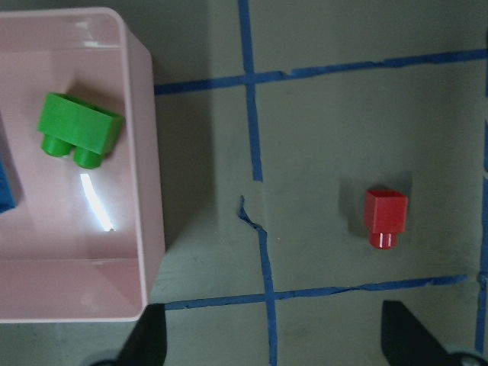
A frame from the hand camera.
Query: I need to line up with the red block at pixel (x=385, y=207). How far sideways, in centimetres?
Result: right: 11.9 centimetres
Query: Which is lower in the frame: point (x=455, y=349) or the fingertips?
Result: point (x=455, y=349)
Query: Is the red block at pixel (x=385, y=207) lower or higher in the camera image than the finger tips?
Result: higher
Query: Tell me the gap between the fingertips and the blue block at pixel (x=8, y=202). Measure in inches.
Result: about 12.8 inches
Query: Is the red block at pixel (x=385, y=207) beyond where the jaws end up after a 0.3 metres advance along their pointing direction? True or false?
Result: false
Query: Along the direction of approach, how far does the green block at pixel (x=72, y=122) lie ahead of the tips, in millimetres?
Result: about 162 millimetres
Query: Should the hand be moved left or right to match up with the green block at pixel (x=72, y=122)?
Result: left
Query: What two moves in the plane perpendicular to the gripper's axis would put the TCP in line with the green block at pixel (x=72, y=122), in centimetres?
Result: left: 16.5 centimetres, up: 9.4 centimetres
